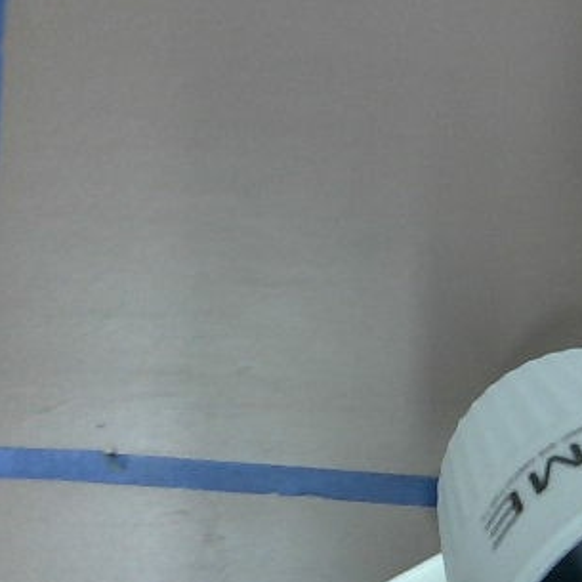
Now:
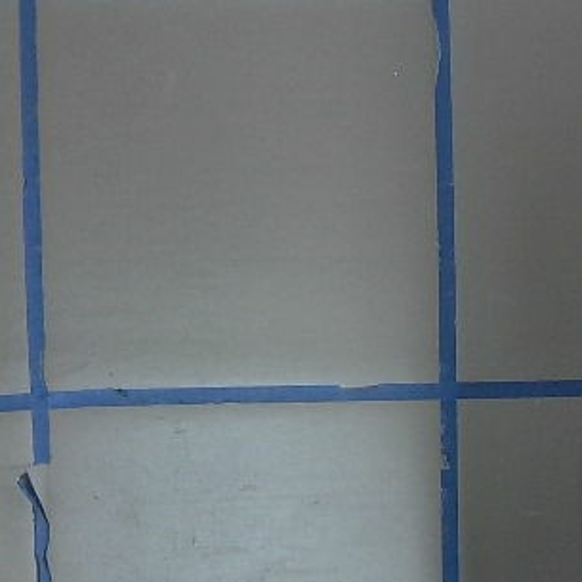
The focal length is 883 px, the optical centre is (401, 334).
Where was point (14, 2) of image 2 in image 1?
out of view
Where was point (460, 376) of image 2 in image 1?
out of view
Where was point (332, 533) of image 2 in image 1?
out of view
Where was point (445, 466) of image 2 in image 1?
out of view
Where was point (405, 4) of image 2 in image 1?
out of view
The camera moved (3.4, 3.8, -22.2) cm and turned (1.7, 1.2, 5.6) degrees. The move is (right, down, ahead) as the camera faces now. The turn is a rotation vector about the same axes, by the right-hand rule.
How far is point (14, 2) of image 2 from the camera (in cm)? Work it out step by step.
In image 1: out of view, so can't triangulate
Depth by eye: about 51.3 cm
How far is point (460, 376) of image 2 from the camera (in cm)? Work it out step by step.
In image 1: out of view, so can't triangulate
Depth by eye: about 52.2 cm
